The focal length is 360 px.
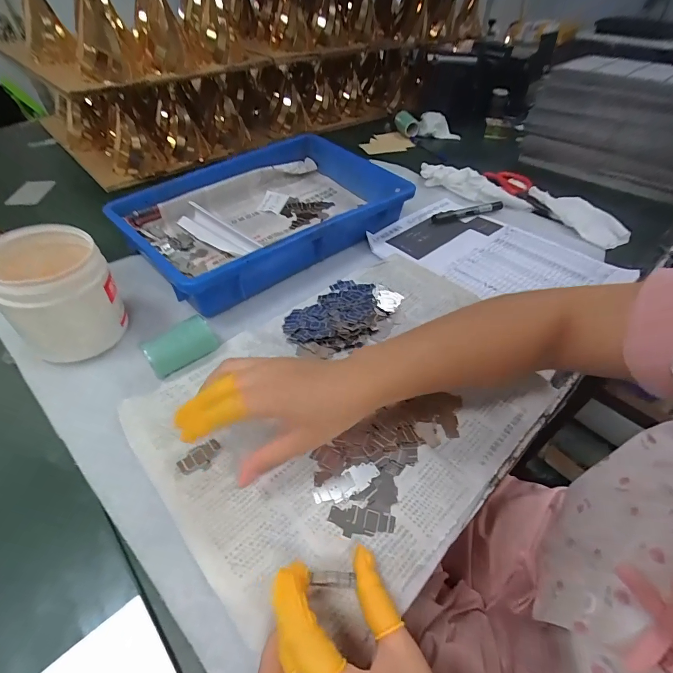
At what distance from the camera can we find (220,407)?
0.810 ft

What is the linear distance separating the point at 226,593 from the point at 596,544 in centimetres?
23.7

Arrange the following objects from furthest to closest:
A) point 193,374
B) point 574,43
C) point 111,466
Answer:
point 574,43 > point 193,374 > point 111,466

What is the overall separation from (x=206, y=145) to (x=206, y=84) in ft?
0.690

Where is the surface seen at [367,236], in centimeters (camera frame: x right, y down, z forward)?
(4.5, -14.4, 52.4)

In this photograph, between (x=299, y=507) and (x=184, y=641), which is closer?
(x=184, y=641)

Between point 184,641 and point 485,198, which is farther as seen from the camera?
point 485,198

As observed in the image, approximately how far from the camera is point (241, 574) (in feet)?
0.800

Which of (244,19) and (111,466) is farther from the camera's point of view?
(244,19)

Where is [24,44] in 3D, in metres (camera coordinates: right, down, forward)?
(-0.517, -0.484, 0.581)

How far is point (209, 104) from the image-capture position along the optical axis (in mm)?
805

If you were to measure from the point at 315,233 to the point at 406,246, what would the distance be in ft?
0.494

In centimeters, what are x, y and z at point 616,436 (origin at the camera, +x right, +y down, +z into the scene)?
(80.5, 28.8, 106.1)

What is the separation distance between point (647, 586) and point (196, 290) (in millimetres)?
400

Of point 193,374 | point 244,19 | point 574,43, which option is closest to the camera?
point 193,374

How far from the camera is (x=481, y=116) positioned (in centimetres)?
91.1

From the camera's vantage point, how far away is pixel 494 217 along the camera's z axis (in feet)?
1.893

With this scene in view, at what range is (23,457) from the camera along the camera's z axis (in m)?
0.425

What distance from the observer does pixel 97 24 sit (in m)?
0.502

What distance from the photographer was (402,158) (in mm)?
746

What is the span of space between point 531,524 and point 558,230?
1.361 ft

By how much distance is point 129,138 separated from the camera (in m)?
0.614

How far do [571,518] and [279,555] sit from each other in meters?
0.207
